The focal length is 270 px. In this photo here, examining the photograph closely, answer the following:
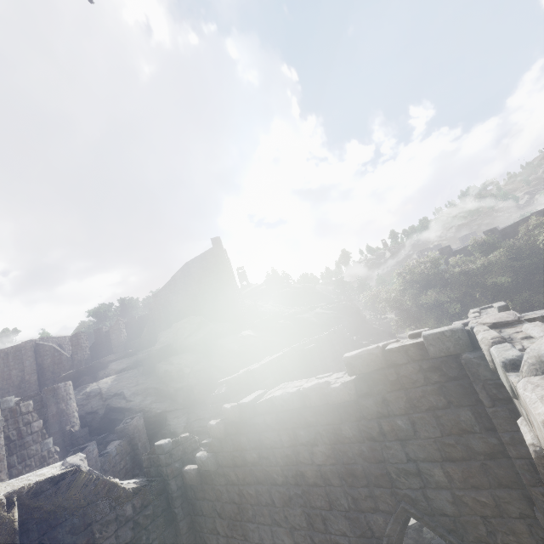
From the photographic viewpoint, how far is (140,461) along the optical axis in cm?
1859

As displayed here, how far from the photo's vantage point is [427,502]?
4.76 metres

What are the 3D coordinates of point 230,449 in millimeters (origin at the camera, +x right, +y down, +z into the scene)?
(-1088, 4678, 7180)

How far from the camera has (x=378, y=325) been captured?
144 feet

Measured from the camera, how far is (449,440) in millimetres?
4602

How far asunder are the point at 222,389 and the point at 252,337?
55.2 ft

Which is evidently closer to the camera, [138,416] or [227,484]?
[227,484]

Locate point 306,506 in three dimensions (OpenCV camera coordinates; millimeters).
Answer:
(760, 5169, 6004)

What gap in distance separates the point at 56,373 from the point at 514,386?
4199cm

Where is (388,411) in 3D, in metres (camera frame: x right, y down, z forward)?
(2.18, 2.63, 5.12)

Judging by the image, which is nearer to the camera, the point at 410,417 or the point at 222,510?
the point at 410,417

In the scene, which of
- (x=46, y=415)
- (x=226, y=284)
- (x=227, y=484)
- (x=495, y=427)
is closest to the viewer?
(x=495, y=427)

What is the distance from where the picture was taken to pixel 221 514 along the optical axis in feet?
24.1

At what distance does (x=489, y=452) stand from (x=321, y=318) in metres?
29.3

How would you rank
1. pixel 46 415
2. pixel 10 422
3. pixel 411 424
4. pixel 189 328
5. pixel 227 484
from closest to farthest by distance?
1. pixel 411 424
2. pixel 227 484
3. pixel 10 422
4. pixel 46 415
5. pixel 189 328

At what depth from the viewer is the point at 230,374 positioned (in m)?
24.9

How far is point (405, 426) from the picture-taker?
496 centimetres

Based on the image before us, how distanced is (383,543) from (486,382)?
3699mm

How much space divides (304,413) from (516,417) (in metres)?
3.66

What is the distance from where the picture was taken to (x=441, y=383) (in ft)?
15.2

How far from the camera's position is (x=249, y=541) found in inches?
268

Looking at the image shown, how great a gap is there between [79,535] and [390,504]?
702 centimetres

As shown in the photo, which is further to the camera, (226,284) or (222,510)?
(226,284)
